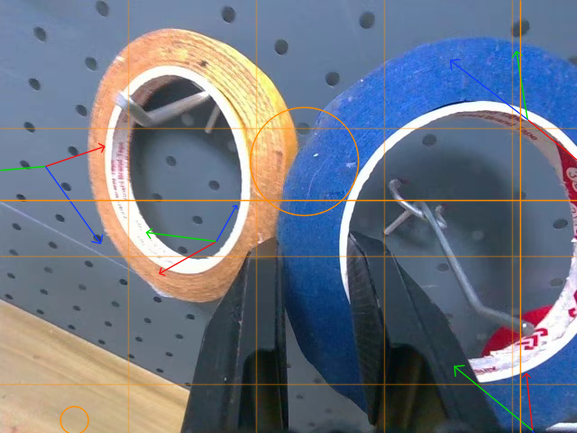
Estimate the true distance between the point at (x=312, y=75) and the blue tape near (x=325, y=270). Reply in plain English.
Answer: Estimated: 9.0 cm.
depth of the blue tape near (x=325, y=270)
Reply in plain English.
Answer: Estimated at 9.0 cm.
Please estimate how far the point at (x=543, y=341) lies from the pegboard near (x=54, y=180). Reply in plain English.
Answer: About 22.9 cm.
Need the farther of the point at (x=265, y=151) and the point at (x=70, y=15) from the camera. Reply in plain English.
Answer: Probably the point at (x=70, y=15).
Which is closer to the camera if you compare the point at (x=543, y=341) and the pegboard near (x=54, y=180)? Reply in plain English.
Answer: The point at (x=543, y=341) is the nearer one.
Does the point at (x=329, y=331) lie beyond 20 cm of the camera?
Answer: No
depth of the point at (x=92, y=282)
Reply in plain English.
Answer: 22.8 cm or so.
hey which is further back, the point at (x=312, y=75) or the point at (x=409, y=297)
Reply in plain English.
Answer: The farther one is the point at (x=312, y=75).
